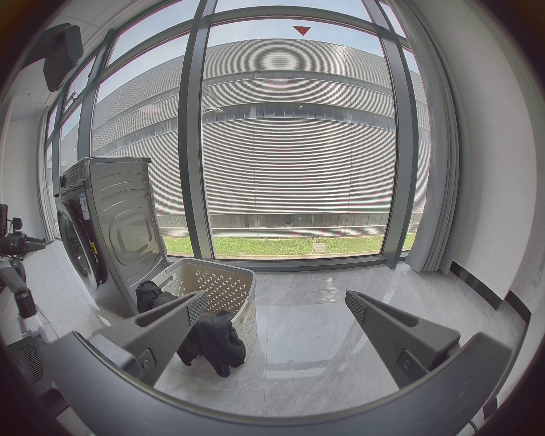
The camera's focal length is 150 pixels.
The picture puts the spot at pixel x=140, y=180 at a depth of 0.588 metres.
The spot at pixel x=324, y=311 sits 0.696 metres from the camera.
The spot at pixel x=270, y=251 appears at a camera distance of 1.099 metres.
